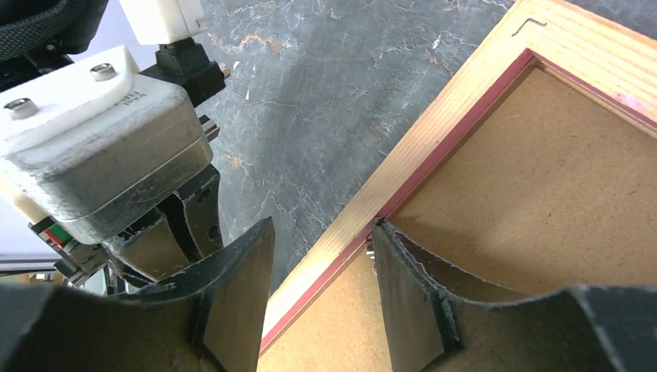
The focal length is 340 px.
<question>Let me know the depth of the spot at 234,252. [millimeters] A rough figure will do. Use a full sentence.</question>
<answer>Looking through the camera, the spot at 234,252 is about 101 millimeters away.</answer>
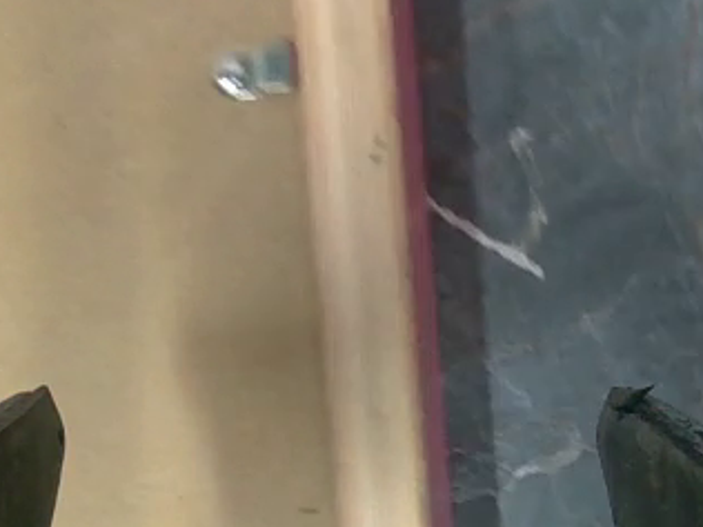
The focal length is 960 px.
<question>Let me know the depth of the spot at 566,261. [millimeters] A rough figure will do. Use a full sentence.</question>
<answer>Looking through the camera, the spot at 566,261 is about 167 millimeters away.</answer>
